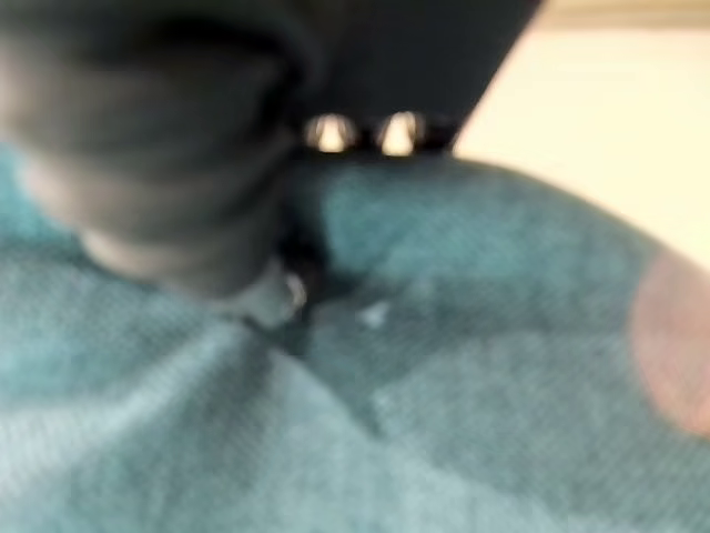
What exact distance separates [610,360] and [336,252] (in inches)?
2.77

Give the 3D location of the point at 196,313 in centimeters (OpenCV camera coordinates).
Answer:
(-3.8, 0.8, 9.3)

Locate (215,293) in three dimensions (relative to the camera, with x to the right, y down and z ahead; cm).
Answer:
(-2.5, 0.2, 7.2)

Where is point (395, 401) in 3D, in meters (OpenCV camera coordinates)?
(0.014, 0.030, 0.088)

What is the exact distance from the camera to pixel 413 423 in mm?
86

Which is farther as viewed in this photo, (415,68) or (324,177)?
(324,177)

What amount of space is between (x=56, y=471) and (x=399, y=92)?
114mm

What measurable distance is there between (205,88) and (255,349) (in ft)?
0.212

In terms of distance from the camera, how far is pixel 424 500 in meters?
0.081

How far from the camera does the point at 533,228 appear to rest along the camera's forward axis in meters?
0.083

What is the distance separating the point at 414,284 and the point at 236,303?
4.4 centimetres

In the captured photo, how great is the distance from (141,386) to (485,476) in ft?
0.284

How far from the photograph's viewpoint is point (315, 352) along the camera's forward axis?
0.094m

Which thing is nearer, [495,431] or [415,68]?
[415,68]

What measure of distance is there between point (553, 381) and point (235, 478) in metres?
0.080

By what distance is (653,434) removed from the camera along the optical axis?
0.258 feet

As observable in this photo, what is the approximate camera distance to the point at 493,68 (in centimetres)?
6.0

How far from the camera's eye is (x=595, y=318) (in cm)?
8.6

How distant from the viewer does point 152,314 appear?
0.302ft

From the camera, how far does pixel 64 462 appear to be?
3.36 inches
